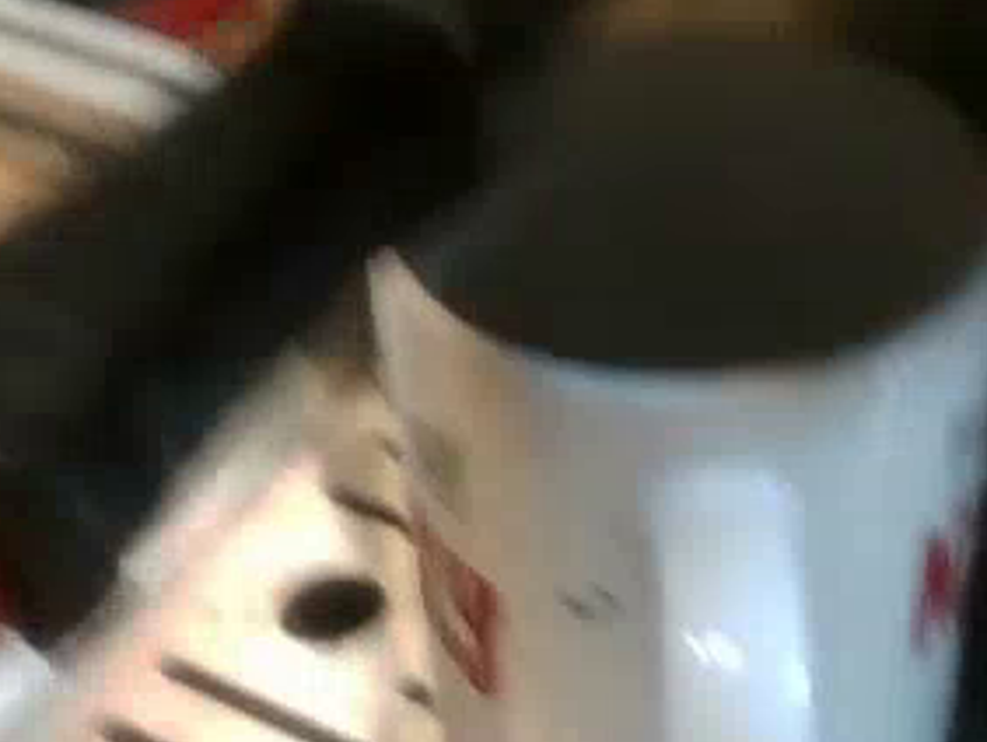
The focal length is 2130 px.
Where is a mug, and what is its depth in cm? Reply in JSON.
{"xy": [687, 362], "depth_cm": 26.2}
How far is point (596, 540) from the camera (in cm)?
26.0
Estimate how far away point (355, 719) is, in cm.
35.0
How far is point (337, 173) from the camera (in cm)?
22.1
